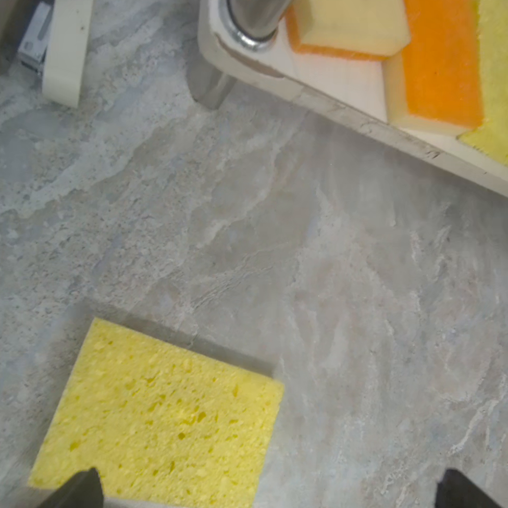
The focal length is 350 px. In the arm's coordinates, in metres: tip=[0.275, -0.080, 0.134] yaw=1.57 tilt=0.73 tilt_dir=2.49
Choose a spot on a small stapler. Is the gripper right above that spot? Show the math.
Small stapler: at (47, 38)
Going straight down, the gripper lands at: (166, 405)
Gap right in the picture ≈ -0.062 m
Gap up in the picture ≈ 0.167 m
Picture right, in the arm's axes = (cos(yaw), sin(yaw)) = (cos(1.57), sin(1.57)) = (0.001, 1.000)
Picture up, in the arm's axes = (-sin(yaw), cos(yaw)) = (-1.000, 0.001)
Move = gap right · picture right + gap up · picture up = -0.062 · (0.001, 1.000) + 0.167 · (-1.000, 0.001) = (-0.167, -0.062) m
New position = tip + move = (0.275, -0.080) + (-0.167, -0.062) = (0.108, -0.142) m
Distance to move = √((-0.167)² + (-0.062)²) = 0.178 m
Lined up (within 0.02 m)? 0.178 ≥ 0.02, so no
